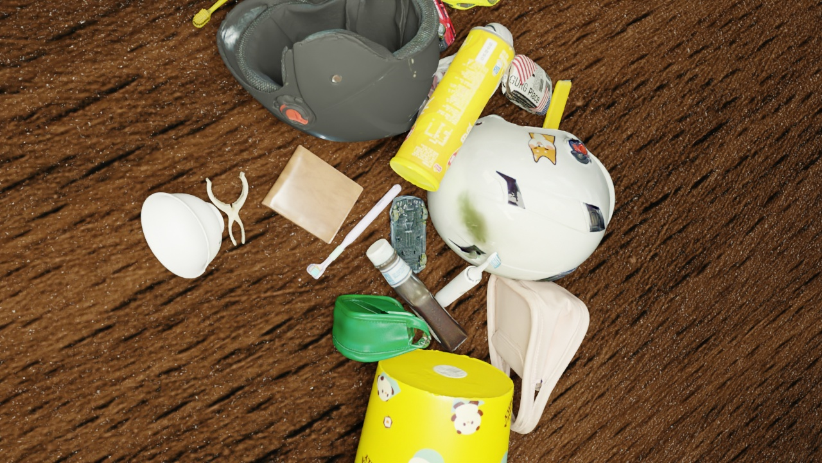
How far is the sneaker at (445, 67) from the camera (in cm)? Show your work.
Edges: (418, 110), (513, 41)
Physical size across the view: about 17.3 cm
Size in the image = sqrt((513 - 418)^2 + (110 - 41)^2) = 117 px
Focal length: about 590 px
Distance from the camera = focal length * physical size / size in the image = 590 * 17.3 / 117 = 87.2 cm
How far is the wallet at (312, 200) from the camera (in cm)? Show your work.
Edges: (280, 173), (346, 216)
Physical size across the view: about 11.5 cm
Size in the image = sqrt((346 - 280)^2 + (216 - 173)^2) = 79 px
Distance from the camera = focal length * physical size / size in the image = 590 * 11.5 / 79 = 85.9 cm
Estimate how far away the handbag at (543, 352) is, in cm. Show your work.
Edges: (526, 281), (526, 434)
Physical size across the view: about 22.9 cm
Size in the image = 434 - 281 = 153 px
Distance from the camera = focal length * physical size / size in the image = 590 * 22.9 / 153 = 88.3 cm
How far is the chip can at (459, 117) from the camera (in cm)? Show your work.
Edges: (504, 27), (409, 182)
Physical size across the view: about 23.7 cm
Size in the image = sqrt((504 - 409)^2 + (182 - 27)^2) = 182 px
Distance from the camera = focal length * physical size / size in the image = 590 * 23.7 / 182 = 76.8 cm
